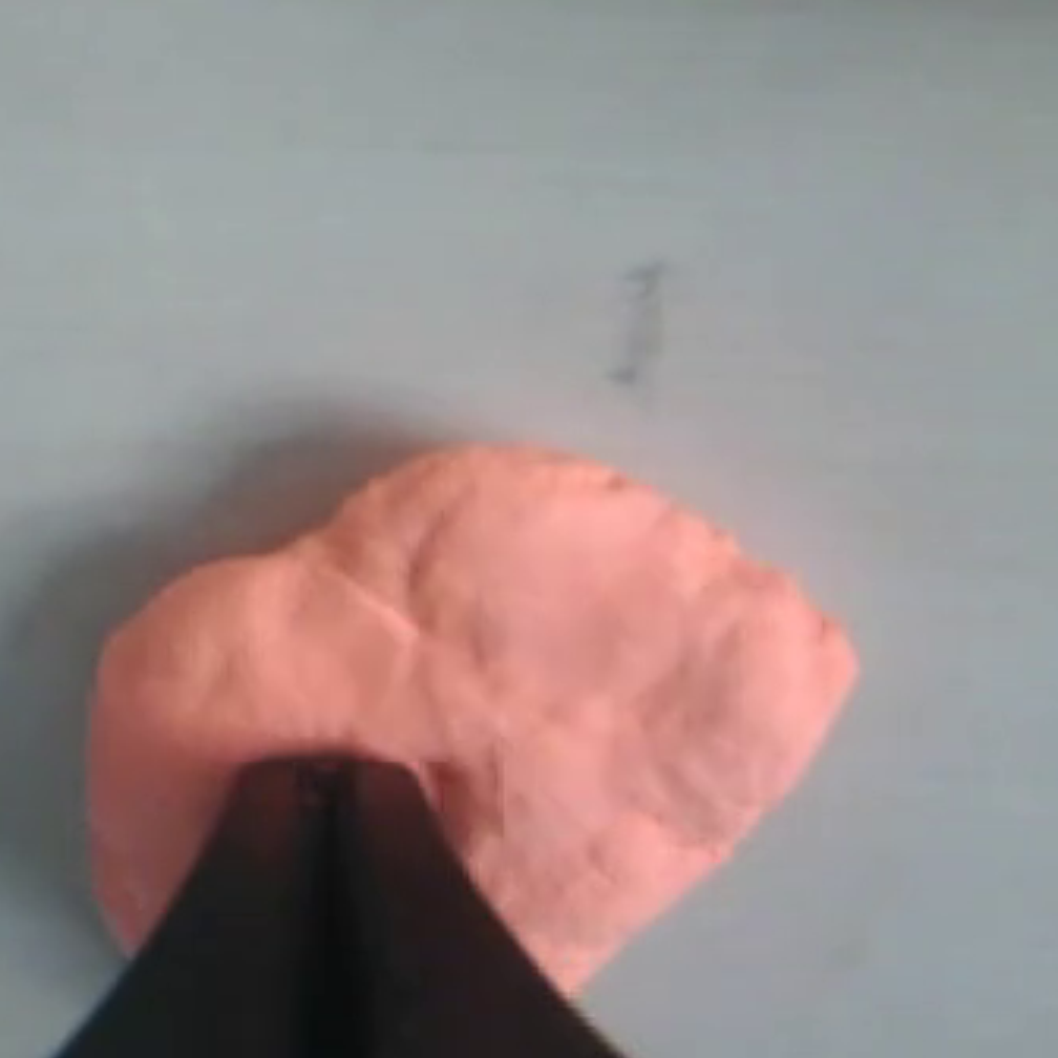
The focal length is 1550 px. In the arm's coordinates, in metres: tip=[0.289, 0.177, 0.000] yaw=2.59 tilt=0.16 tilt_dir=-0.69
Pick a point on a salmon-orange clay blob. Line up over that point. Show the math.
Salmon-orange clay blob: at (511, 621)
Where the gripper would land: (358, 774)
Offset right in the image ≈ 0.011 m
Offset up in the image ≈ 0.020 m
Image right, in the arm's axes = (cos(yaw), sin(yaw)) = (cos(2.59), sin(2.59)) = (-0.852, 0.524)
Image up, in the arm's axes = (-sin(yaw), cos(yaw)) = (-0.524, -0.852)
Move = offset right * image right + offset up * image up = 0.011 * (-0.852, 0.524) + 0.020 * (-0.524, -0.852) = (-0.020, -0.011) m
Goal = tip + move = (0.289, 0.177) + (-0.020, -0.011) = (0.269, 0.166) m
Distance to move = sqrt((-0.020)^2 + (-0.011)^2) = 0.023 m
Lined up before the move (within 0.02 m)? 0.023 >= 0.02, so no
